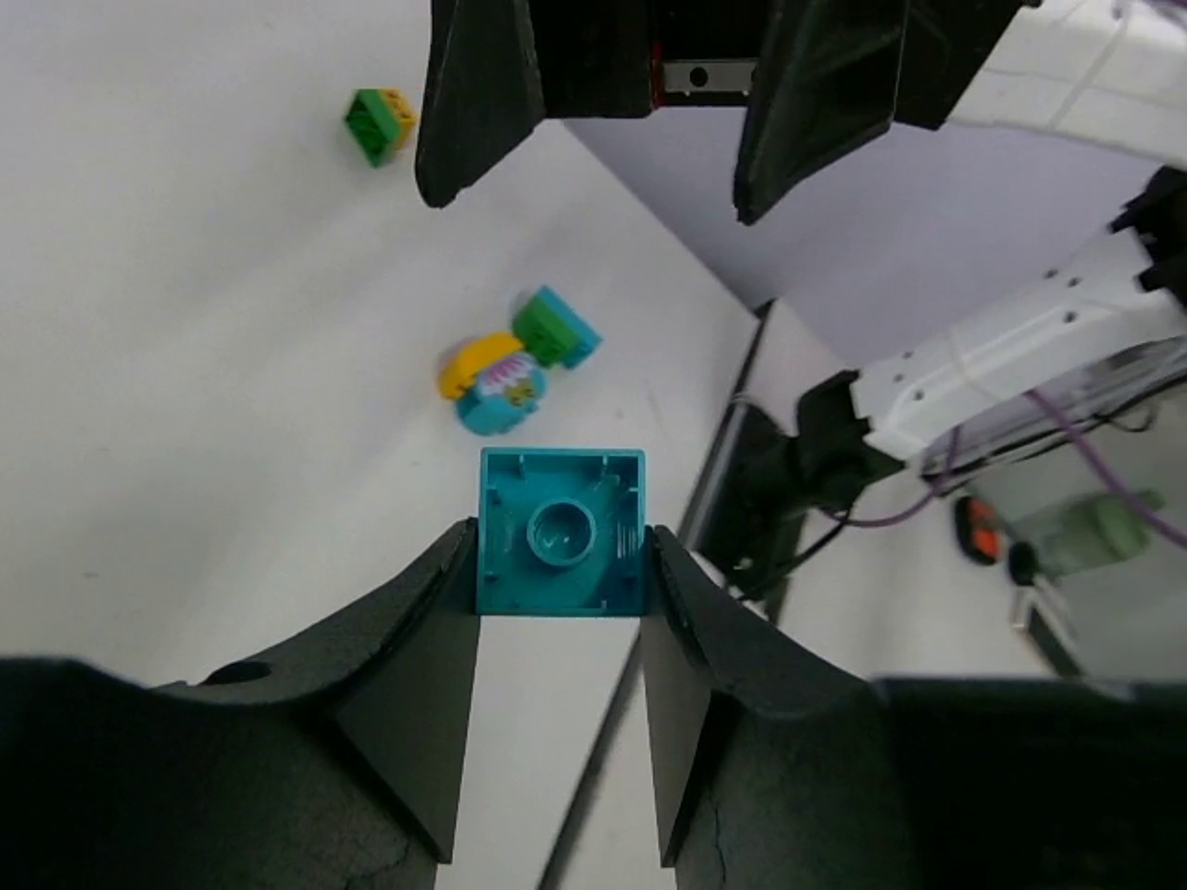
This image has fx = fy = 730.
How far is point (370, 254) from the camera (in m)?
0.52
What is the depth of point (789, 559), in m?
0.64
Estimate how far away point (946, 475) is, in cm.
83.5
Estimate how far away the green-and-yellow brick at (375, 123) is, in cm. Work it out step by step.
Physical span ≈ 4.8 cm
Edges: (354, 138), (406, 103)
Apparent span = sqrt((406 - 354)^2 + (138 - 103)^2) = 63 px
Distance = focal length * physical span / apparent span = 730 * 4.8 / 63 = 55.6 cm
